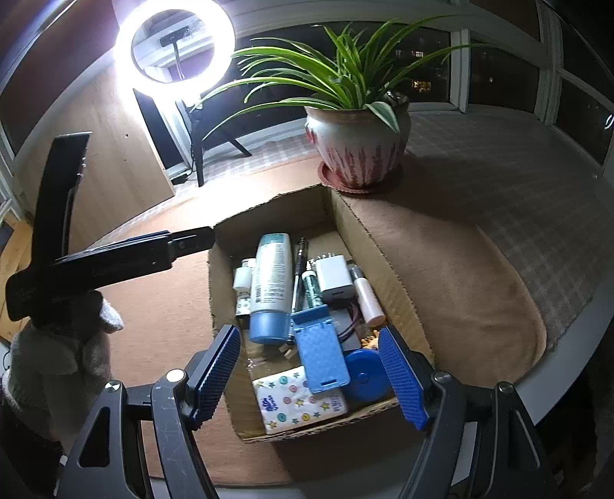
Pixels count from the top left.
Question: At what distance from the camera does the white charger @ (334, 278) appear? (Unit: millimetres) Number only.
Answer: 246

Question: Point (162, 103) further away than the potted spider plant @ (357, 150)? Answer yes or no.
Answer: Yes

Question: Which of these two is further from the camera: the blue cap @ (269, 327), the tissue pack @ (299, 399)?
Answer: blue cap

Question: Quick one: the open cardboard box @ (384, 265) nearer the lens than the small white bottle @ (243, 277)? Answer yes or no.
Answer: Yes

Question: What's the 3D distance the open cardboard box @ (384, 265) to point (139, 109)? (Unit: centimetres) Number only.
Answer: 59.8

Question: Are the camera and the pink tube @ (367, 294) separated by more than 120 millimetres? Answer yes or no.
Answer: Yes

